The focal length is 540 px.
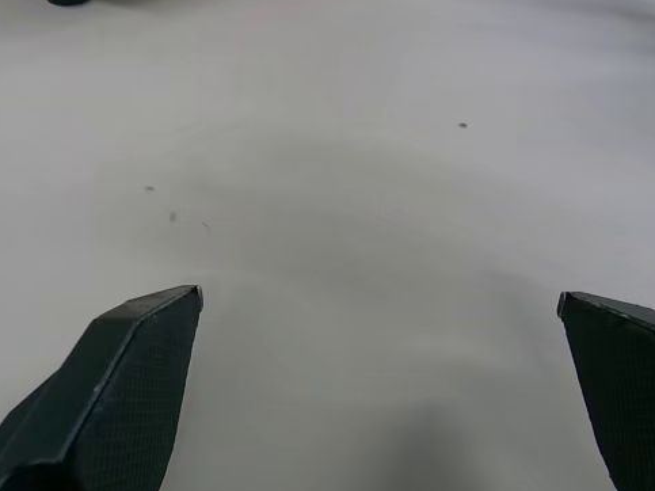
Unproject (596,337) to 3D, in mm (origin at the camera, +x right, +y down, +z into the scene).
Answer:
(45, 15, 86)

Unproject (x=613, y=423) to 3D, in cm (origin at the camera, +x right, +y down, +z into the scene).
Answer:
(4.4, 2.8, 7.9)

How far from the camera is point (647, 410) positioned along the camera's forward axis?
0.231 feet

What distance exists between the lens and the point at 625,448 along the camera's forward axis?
0.246 ft

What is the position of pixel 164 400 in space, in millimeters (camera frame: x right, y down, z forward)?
(-25, 24, 80)

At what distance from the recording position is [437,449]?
10.7cm

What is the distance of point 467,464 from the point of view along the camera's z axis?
10.4 cm

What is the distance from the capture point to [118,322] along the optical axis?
2.94 inches

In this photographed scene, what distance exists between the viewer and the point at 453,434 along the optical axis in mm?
109

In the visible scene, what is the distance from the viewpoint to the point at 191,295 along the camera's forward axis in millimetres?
97

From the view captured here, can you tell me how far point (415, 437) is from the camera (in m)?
0.11

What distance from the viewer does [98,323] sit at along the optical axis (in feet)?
0.24
